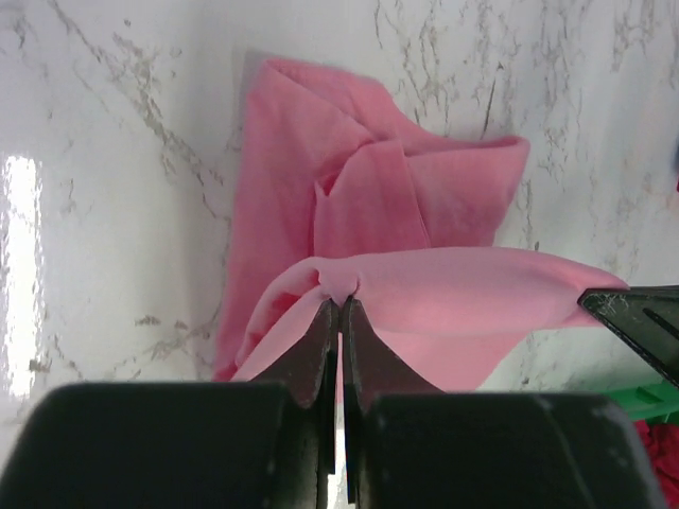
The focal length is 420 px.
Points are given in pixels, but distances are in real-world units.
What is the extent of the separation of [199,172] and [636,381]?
678 mm

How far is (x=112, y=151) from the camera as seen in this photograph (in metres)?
0.23

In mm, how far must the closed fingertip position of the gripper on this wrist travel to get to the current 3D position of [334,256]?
142

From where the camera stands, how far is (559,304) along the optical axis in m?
0.26

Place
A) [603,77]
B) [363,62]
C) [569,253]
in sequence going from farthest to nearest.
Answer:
1. [569,253]
2. [603,77]
3. [363,62]

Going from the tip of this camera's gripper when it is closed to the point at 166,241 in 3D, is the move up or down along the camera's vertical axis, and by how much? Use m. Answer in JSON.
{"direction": "up", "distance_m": 0.028}

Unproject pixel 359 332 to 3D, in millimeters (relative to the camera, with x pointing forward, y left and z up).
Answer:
(107, -4, -20)

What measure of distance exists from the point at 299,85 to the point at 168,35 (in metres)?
0.08

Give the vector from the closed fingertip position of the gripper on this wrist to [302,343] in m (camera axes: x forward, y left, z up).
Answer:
(-0.049, 0.009, -0.002)

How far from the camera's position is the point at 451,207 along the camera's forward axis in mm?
338

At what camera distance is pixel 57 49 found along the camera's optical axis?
204mm

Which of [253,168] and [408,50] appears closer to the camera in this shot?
[253,168]

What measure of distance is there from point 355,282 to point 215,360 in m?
0.17

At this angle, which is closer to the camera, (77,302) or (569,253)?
(77,302)

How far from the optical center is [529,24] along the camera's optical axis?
33.6 centimetres

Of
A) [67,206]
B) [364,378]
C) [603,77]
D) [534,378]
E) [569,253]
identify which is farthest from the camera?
[534,378]

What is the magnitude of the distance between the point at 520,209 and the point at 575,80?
12.7cm

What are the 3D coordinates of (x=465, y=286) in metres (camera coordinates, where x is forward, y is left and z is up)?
(0.210, -0.061, -0.015)

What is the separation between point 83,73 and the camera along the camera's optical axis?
211 millimetres

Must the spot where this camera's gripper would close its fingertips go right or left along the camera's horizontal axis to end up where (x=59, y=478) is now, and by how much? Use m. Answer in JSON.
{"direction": "left", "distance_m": 0.019}

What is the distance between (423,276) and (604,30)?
0.35 m

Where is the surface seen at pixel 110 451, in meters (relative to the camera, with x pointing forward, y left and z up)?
(0.030, 0.017, -0.014)

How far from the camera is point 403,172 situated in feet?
0.99

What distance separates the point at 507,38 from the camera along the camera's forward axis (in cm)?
33.0

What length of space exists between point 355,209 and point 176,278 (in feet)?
0.42

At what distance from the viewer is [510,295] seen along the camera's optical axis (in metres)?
0.24

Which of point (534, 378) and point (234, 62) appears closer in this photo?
point (234, 62)
